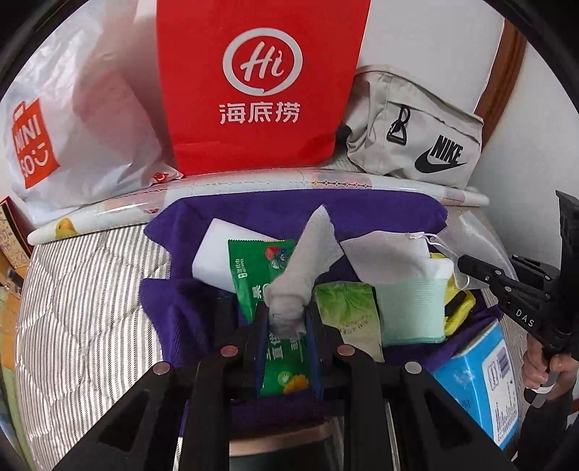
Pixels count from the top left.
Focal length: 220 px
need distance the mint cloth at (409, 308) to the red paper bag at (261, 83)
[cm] It's about 27.4cm.
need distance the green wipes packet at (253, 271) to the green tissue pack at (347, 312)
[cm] It's about 8.3cm.
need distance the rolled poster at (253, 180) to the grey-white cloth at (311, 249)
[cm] It's about 12.5cm.
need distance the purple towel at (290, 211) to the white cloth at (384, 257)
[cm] It's about 10.8cm.
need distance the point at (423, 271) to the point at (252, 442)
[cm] It's about 18.2cm.
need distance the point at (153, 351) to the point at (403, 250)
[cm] It's about 24.2cm.
